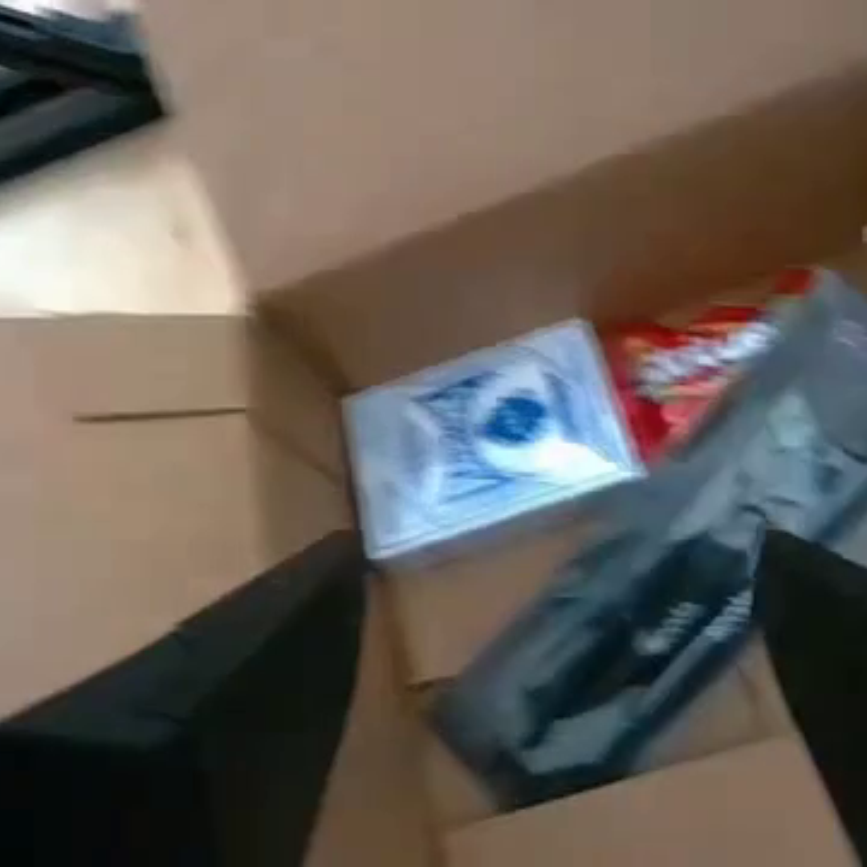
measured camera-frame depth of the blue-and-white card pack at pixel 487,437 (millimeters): 270
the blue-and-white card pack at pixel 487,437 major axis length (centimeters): 9.4
